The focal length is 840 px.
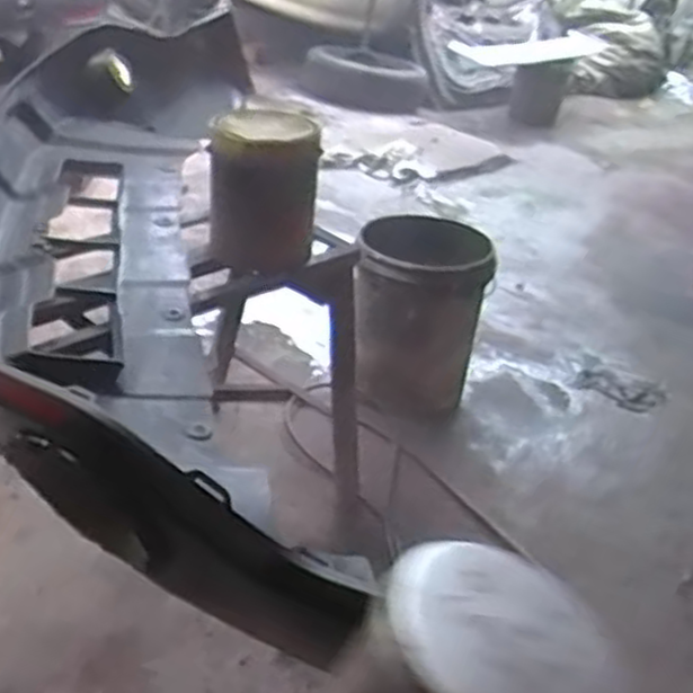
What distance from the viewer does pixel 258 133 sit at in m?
1.215

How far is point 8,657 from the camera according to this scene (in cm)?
122.2

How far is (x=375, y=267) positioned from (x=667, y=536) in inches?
29.46

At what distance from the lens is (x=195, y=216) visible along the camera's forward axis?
1377 mm

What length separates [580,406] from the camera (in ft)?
6.270

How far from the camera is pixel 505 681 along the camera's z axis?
0.228m

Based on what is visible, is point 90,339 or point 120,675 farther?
point 120,675

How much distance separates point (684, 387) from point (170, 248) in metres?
1.306

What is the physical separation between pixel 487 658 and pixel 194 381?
0.802m

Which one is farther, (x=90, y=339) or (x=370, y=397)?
(x=370, y=397)

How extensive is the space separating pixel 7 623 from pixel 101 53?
1.111m

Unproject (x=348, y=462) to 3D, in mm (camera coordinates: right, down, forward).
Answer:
(4, 223, 1620)

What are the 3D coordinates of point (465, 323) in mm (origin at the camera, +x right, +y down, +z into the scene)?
(238, -45, 1686)

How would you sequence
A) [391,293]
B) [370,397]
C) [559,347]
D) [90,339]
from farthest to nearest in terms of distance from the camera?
[559,347] > [370,397] > [391,293] > [90,339]

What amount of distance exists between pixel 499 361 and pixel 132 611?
1064mm

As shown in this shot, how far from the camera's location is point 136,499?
610 millimetres

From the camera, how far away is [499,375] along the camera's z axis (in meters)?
1.976

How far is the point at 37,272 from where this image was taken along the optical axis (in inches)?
44.46

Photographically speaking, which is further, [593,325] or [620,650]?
[593,325]

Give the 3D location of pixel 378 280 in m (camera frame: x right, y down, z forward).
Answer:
(0.062, -0.131, 1.668)

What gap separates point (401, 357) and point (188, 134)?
63.8cm

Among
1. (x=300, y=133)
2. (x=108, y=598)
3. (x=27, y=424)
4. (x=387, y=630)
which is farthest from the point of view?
(x=108, y=598)

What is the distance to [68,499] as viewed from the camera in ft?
2.208
